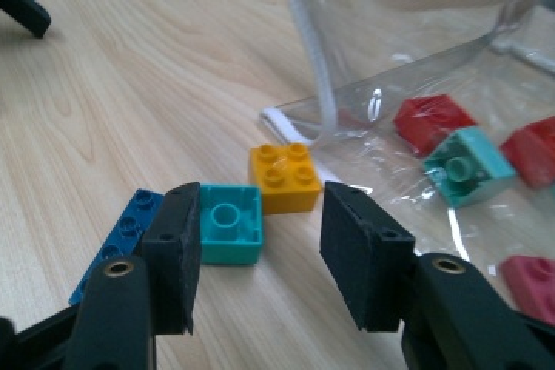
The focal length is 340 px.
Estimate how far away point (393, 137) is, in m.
0.22
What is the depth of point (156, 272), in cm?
7.2
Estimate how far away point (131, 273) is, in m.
0.07
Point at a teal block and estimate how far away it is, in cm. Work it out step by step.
Location: (232, 224)
Edges: (232, 185), (232, 264)
Span in pixels = 264 - 185 = 79 px
Actual span ~ 3.7 cm
Depth = focal length * actual span / span in pixels = 340 * 3.7 / 79 = 15.9 cm
